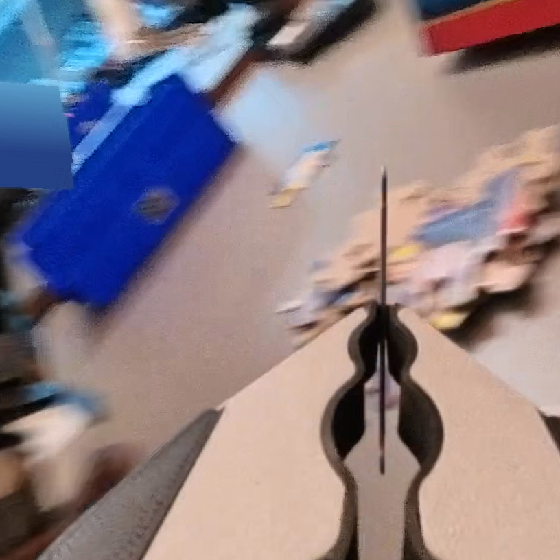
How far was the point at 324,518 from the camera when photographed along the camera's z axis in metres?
0.072

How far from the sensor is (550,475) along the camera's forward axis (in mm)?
73

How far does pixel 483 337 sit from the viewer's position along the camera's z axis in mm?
225

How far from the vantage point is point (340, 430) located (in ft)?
0.312

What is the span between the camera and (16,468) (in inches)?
11.53

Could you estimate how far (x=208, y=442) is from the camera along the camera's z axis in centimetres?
8.9

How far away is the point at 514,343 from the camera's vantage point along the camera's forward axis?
0.688 ft

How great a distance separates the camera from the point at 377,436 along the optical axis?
0.776 ft
